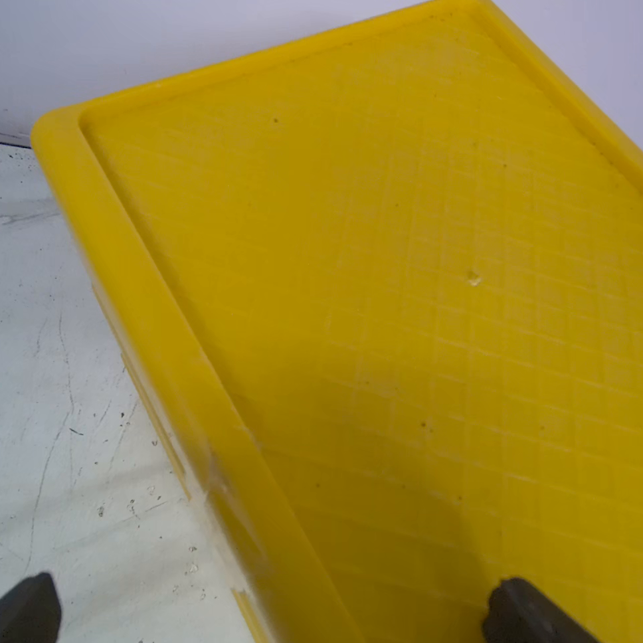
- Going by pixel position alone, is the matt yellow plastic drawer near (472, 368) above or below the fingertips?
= above
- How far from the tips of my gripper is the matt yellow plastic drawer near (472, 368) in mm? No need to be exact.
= 73
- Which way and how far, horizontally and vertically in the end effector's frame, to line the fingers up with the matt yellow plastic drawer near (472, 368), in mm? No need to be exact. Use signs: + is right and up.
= [52, 30]
